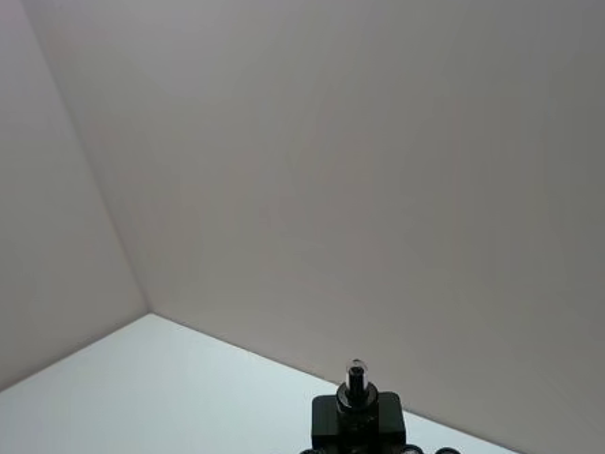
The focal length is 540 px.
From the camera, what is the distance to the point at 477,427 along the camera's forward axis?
482mm

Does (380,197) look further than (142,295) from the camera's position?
No

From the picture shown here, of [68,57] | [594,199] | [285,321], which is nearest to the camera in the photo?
[594,199]

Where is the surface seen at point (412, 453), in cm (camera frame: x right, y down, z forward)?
(2.9, 6.0, 13.7)

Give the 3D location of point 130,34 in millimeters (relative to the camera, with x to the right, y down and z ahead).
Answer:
(-196, -219, 636)

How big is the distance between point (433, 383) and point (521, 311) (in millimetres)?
146

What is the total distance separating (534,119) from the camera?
32.9 cm

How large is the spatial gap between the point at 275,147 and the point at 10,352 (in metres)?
0.53

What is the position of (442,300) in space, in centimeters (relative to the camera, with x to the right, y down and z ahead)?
(12.0, 6.3, 45.3)

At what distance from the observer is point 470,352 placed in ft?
1.49

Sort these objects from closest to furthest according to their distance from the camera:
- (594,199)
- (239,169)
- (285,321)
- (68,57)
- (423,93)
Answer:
(594,199) → (423,93) → (239,169) → (285,321) → (68,57)

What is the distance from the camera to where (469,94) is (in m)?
0.36

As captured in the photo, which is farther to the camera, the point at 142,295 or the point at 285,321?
the point at 142,295

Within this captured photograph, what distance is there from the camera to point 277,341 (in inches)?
27.32

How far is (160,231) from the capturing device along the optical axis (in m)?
0.82

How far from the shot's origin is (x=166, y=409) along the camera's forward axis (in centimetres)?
68.2

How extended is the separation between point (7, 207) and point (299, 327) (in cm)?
43.8

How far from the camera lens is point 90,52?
2.399ft

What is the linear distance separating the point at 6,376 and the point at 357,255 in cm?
58.8

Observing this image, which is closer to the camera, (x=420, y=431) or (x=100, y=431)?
(x=420, y=431)

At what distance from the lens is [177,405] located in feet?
2.25

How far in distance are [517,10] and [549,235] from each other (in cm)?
14.5

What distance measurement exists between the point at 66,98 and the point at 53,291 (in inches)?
11.41
